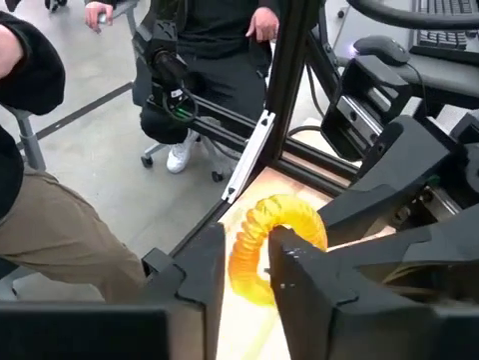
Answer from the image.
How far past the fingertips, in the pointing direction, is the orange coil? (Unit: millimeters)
7mm
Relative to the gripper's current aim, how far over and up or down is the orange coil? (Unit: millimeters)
right by 12mm and up by 6mm
